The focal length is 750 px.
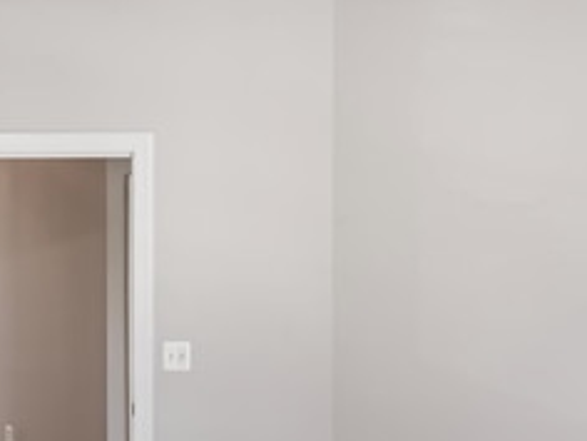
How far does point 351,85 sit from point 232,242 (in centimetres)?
76

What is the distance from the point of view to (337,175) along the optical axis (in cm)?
304

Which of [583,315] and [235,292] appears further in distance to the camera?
[235,292]

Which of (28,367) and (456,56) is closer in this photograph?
(456,56)

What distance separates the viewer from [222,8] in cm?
304

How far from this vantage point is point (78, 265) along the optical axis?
427cm

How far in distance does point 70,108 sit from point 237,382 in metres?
1.28

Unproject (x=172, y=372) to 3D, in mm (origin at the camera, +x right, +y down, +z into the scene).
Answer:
(-489, 608, 2907)

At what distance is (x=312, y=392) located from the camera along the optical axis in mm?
2963

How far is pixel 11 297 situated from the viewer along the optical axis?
4659 millimetres

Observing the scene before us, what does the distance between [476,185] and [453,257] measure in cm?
26

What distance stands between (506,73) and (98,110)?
1.50 metres

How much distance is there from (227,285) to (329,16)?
3.72 ft

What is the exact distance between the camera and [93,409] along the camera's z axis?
410 cm

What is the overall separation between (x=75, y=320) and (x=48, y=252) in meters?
0.49

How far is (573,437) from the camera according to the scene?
97.8 inches

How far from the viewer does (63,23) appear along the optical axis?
2.96m

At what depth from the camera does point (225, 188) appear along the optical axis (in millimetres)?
2991

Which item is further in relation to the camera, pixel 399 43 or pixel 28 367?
pixel 28 367

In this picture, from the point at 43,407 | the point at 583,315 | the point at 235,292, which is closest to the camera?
the point at 583,315

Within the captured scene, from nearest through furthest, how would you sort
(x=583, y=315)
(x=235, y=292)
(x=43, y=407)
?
(x=583, y=315) < (x=235, y=292) < (x=43, y=407)

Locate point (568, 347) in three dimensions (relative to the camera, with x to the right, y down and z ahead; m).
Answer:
(0.85, 0.41, 2.52)

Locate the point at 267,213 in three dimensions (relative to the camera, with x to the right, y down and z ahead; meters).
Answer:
(-0.12, -0.02, 3.00)
